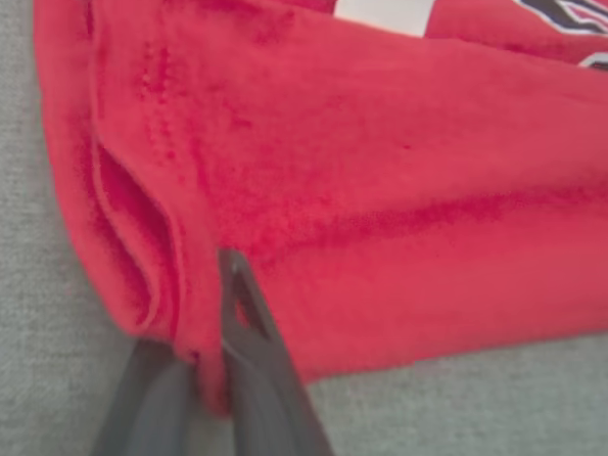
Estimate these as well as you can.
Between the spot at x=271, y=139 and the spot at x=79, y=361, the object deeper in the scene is the spot at x=271, y=139.
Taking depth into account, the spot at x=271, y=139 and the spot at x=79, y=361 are 5.9 cm apart.
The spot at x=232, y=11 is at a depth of 11.8 cm.
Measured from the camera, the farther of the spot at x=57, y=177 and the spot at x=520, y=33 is the spot at x=520, y=33.
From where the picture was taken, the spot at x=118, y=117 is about 9.8 cm away.
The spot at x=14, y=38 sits 10.4 cm from the camera.
